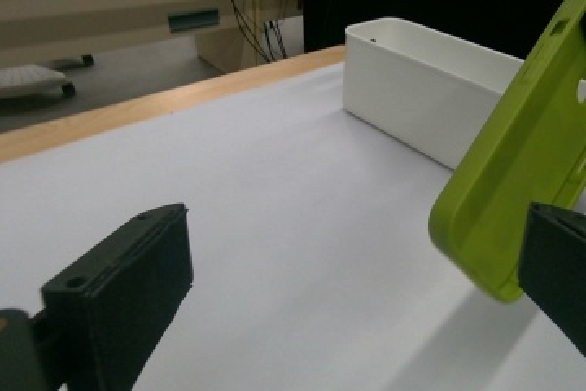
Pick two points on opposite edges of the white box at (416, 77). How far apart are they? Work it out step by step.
Real size ≈ 12.8 cm
Edge pixels: (387, 131), (441, 33)
Size in pixels = √((441 - 387)² + (131 - 33)²) = 112 px
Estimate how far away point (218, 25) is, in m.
1.492
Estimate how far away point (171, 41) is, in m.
2.214
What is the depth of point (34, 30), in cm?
111.9
